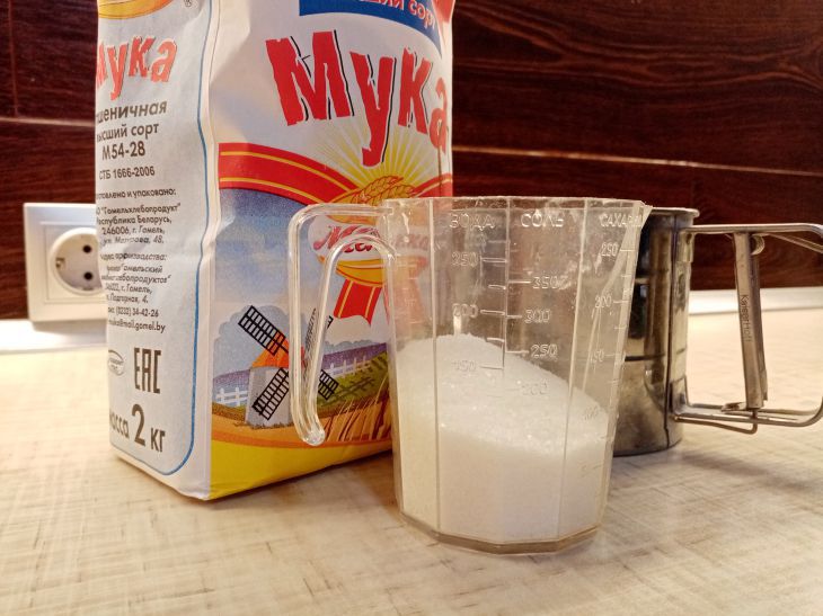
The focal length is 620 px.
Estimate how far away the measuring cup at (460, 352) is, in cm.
18.6
